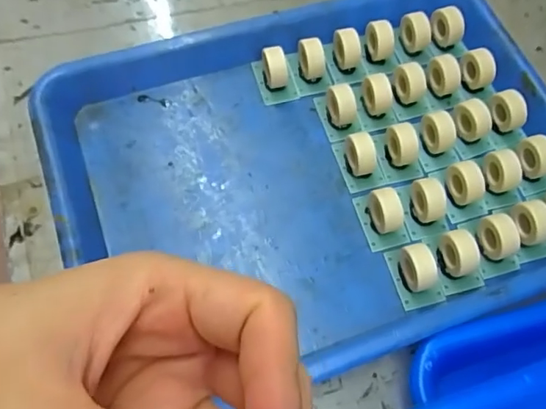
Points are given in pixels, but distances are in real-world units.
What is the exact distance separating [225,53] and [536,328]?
27.0 centimetres

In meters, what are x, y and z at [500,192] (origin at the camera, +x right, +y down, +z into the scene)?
(0.151, -0.008, 0.333)

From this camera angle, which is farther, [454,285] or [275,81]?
[275,81]

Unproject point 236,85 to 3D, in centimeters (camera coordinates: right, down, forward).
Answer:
(-2.6, -8.6, 37.8)

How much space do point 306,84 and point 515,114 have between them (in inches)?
5.80

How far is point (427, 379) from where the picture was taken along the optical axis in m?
0.260

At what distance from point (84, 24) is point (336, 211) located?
0.242 metres

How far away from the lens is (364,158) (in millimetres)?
326

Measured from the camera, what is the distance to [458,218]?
0.332m

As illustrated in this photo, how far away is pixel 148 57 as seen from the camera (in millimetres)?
360

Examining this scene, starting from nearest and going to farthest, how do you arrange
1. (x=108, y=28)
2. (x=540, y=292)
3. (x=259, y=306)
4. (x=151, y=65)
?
(x=259, y=306)
(x=540, y=292)
(x=151, y=65)
(x=108, y=28)

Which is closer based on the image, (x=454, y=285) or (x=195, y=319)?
(x=195, y=319)

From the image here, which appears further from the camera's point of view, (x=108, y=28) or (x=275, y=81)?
(x=108, y=28)

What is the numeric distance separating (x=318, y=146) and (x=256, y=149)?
0.141 ft

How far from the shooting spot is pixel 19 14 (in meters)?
0.409

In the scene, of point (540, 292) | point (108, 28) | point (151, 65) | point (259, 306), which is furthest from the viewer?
point (108, 28)

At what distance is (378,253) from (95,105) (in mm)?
216

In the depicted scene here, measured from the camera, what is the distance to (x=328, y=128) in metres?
0.359

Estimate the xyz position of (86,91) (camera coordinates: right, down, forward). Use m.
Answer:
(-0.125, -0.076, 0.357)

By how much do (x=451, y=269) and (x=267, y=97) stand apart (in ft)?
0.573

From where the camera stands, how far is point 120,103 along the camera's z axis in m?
0.368

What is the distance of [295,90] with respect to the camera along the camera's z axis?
0.375 metres

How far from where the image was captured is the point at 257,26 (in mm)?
368
